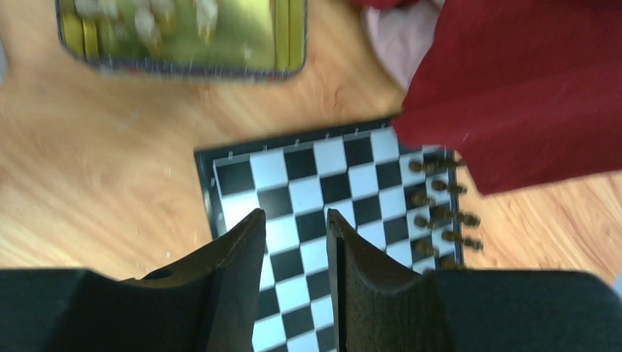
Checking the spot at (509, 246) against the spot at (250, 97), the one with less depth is the spot at (250, 97).
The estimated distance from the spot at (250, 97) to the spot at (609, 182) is 59.6 centimeters.
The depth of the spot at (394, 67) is 29.5 centimeters.
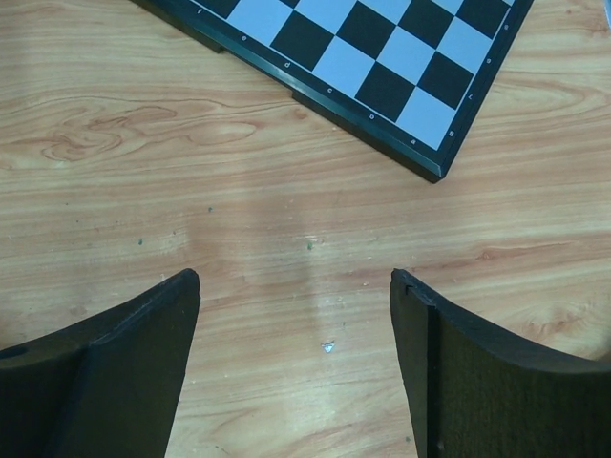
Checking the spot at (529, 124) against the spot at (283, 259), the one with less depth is the spot at (283, 259).
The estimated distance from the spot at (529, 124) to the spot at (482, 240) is 9.8 centimeters.
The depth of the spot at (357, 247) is 26.8 centimeters.
